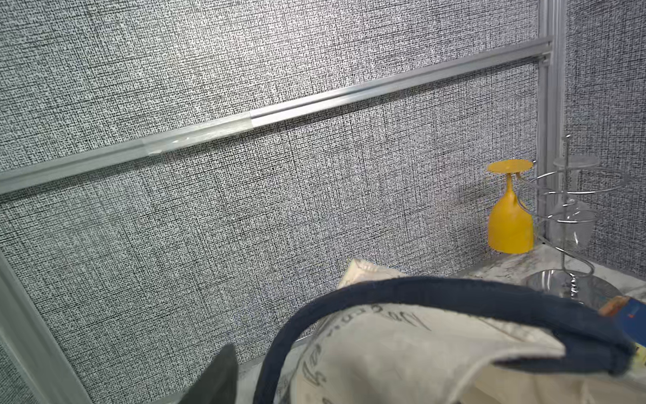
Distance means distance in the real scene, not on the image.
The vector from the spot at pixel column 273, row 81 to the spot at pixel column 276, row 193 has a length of 8.1 in.
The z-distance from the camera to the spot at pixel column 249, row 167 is 20.9 in.
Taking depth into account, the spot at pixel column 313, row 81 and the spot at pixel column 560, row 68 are 23.9 in apart.
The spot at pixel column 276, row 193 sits 22.1 in from the camera.
